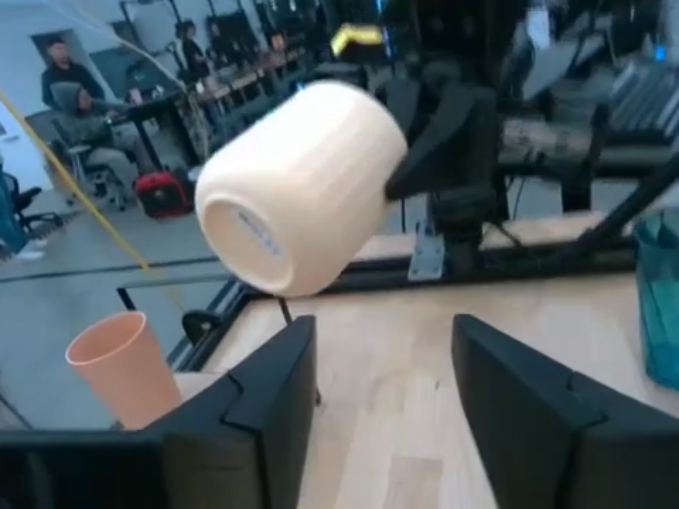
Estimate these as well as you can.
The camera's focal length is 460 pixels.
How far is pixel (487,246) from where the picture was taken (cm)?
around 70.0 centimetres
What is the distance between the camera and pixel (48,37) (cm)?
around 443.3 centimetres
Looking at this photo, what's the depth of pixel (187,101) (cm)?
around 438.8 centimetres
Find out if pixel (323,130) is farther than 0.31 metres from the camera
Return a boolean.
false
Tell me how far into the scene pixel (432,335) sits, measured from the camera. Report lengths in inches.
around 22.8 inches
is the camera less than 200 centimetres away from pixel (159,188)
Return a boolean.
false
